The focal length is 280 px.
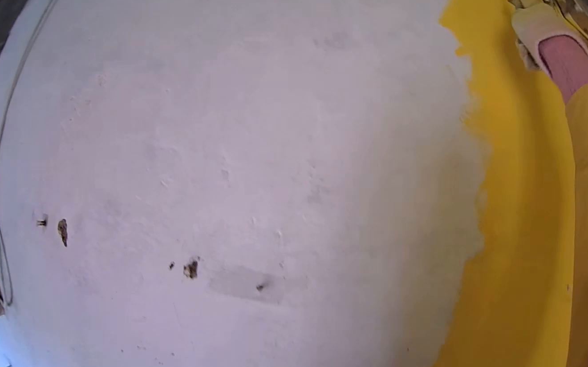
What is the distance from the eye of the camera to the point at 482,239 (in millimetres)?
246

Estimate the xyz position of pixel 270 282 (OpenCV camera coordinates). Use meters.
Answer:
(-0.025, 0.092, 0.246)

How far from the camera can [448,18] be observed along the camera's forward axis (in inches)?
10.75

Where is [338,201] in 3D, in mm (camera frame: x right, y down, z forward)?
(42, 17, 252)

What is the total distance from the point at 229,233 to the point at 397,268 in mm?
166

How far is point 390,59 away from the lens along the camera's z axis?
267 millimetres

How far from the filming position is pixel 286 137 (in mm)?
257

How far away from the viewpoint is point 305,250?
9.79 inches

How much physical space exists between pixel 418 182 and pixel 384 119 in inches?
2.88

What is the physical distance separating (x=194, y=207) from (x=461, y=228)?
27.4 cm

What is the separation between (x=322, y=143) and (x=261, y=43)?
0.13 m

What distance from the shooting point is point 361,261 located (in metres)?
0.25

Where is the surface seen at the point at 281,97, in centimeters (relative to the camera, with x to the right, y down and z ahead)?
(-1.4, -8.4, 25.9)

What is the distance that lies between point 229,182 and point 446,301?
255mm

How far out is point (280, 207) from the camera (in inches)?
9.91

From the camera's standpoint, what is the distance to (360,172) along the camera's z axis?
0.26 meters

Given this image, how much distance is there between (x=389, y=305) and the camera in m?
0.24

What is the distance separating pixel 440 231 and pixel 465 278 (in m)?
0.07
